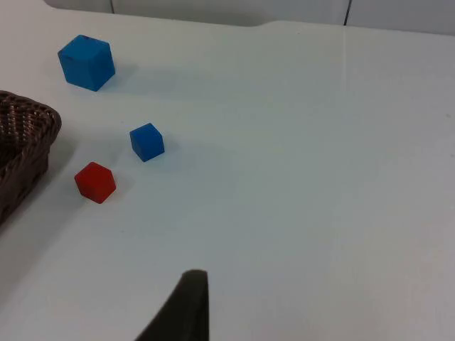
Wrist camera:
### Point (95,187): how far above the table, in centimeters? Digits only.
2.5

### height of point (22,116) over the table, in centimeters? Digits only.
6.1

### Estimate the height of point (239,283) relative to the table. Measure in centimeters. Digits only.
0.0

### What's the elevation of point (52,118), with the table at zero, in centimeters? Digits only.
7.1

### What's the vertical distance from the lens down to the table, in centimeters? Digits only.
38.3

